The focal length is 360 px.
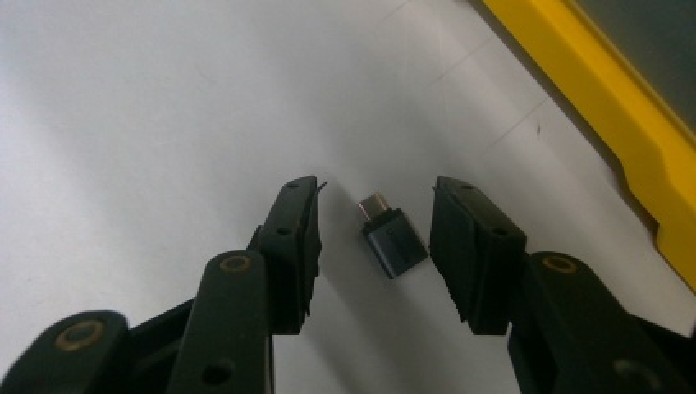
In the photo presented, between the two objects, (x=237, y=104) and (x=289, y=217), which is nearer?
(x=289, y=217)

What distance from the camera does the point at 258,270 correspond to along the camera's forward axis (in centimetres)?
6.7

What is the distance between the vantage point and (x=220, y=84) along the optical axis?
0.405 feet

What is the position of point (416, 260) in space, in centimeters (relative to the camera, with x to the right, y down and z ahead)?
(2.2, 2.0, 11.4)

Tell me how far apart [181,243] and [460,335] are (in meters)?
0.096

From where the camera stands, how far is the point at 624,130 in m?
0.112

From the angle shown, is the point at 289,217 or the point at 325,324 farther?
the point at 325,324

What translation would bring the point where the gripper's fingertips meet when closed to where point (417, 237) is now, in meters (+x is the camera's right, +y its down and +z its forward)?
(0.014, 0.006, 0.003)

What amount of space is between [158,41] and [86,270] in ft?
0.262

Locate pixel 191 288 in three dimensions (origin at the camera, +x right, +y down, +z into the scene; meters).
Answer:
(-0.050, 0.029, 0.113)

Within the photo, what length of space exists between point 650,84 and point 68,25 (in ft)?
0.619

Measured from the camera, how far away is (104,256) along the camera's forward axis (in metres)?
0.113

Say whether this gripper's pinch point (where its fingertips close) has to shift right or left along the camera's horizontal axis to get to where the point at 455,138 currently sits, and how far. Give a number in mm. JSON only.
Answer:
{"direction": "right", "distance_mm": 30}

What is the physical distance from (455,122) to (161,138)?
0.334 feet

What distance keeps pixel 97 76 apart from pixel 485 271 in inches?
5.32

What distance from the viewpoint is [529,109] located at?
0.131m

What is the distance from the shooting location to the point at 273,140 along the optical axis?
122 mm

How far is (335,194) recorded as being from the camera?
0.121 metres

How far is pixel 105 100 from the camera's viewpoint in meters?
0.119

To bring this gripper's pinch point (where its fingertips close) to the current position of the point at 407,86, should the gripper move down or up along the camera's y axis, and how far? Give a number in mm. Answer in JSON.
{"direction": "up", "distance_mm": 47}

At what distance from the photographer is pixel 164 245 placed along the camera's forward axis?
4.51 inches

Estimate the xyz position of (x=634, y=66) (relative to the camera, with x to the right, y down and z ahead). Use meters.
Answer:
(0.086, -0.039, 0.106)

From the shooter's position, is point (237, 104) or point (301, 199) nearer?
point (301, 199)

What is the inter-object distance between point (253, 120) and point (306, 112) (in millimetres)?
18

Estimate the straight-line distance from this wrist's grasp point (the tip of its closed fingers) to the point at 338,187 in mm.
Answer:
18
